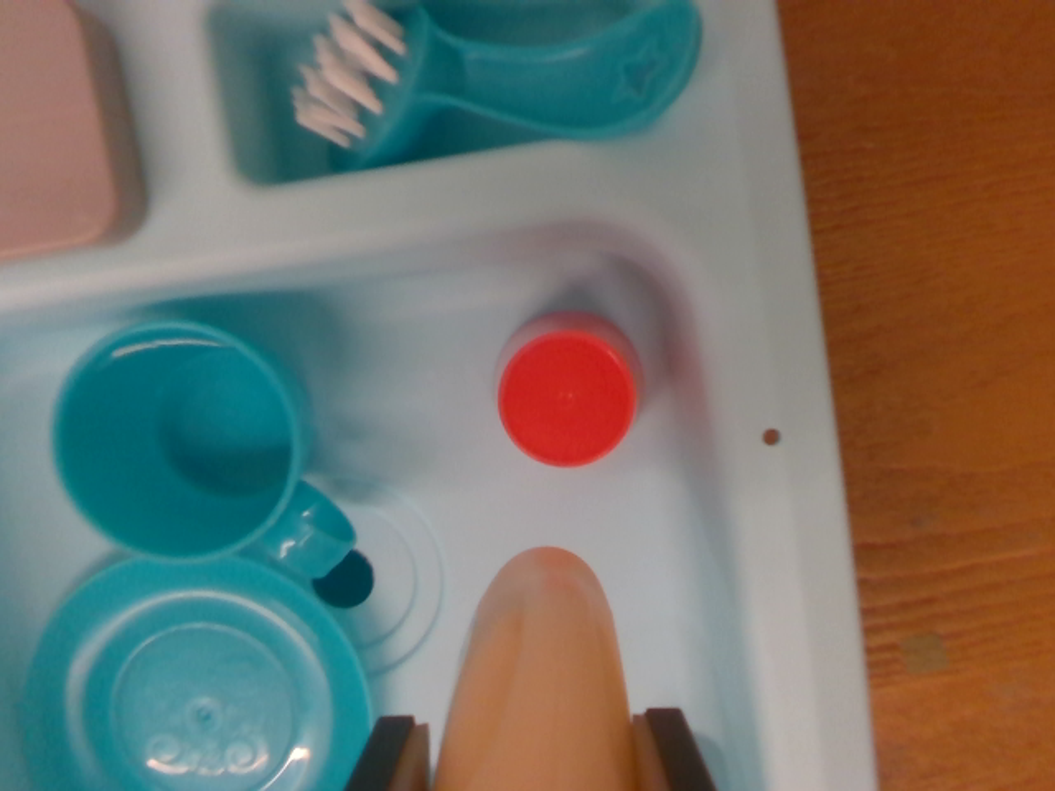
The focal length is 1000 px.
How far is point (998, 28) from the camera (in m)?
0.299
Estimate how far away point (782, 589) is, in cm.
22.0
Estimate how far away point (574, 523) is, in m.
0.281
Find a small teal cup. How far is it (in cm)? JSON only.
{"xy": [185, 435], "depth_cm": 27.8}
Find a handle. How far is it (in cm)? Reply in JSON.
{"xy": [605, 83], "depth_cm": 20.8}
